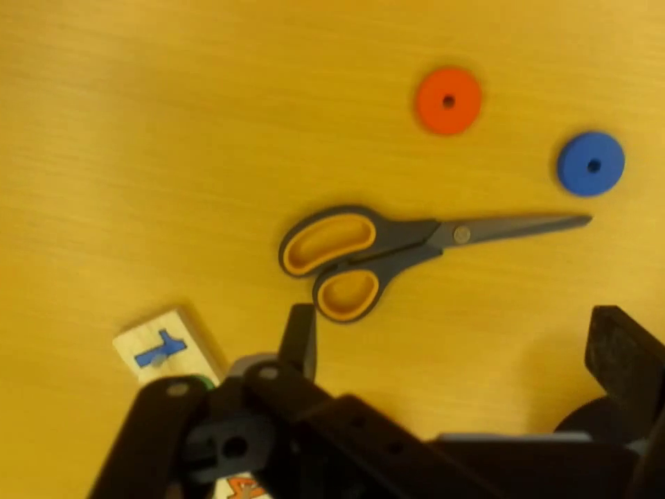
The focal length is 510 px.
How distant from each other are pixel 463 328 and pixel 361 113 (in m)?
0.159

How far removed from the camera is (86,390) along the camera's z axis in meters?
0.386

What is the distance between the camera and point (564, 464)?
87 mm

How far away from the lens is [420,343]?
0.351 m

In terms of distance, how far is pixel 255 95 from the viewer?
30.8 cm

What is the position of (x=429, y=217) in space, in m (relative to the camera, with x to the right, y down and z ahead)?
(0.062, -0.020, 0.322)

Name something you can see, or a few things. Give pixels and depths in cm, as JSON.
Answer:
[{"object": "blue disc", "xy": [591, 164], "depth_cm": 29.9}]

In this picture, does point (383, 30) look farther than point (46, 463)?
No

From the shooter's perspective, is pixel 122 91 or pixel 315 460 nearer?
pixel 315 460

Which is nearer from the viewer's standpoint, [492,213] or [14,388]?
[492,213]

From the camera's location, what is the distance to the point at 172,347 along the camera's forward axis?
0.354 m

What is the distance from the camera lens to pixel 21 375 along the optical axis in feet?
1.271

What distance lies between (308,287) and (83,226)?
154 millimetres

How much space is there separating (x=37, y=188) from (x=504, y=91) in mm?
300

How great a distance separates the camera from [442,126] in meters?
0.295

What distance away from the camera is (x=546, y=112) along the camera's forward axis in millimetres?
295

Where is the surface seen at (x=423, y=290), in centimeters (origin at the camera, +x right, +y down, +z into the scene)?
(6.1, 2.8, 33.8)
